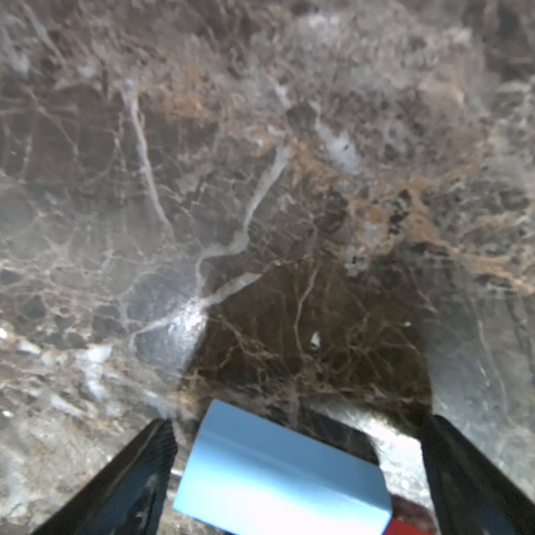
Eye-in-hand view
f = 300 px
The light blue block — depth?
(a) 231mm
(b) 84mm
(c) 139mm
(d) 382mm
Answer: b
How far must the end effector travel sideways and vertically to aim directly at the light blue block? A rough figure will do.
Answer: left by 8mm / down by 2mm
